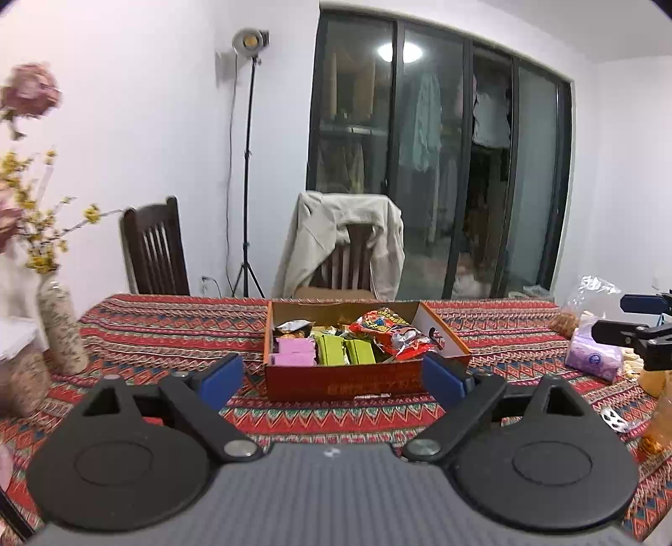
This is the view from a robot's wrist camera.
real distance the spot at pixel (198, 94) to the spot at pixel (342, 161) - 1.16 meters.
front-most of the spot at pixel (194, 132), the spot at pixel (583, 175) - The spot at pixel (194, 132).
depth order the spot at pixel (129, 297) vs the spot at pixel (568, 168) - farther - The spot at pixel (568, 168).
